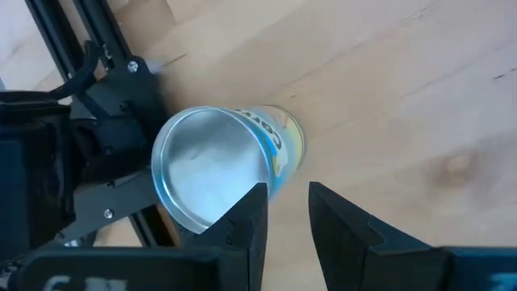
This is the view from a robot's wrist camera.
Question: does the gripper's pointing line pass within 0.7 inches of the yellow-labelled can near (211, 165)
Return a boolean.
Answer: False

